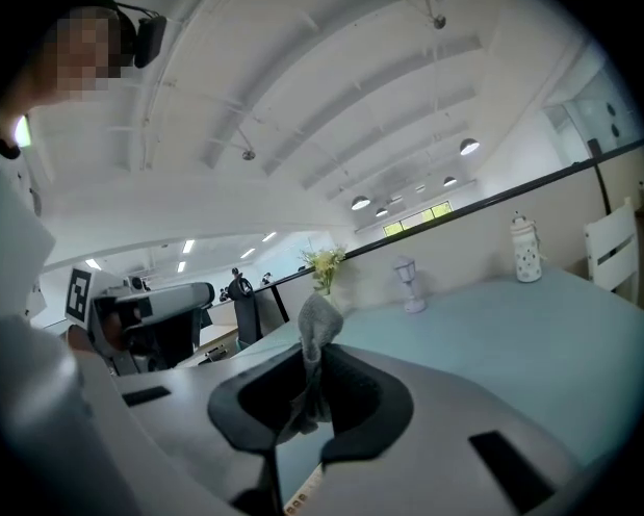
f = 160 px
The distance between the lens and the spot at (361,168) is 176in.
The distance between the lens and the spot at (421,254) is 20in.
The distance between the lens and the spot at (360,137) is 133in.
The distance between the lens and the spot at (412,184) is 189in.
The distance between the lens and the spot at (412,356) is 11in.
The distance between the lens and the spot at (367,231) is 228in.
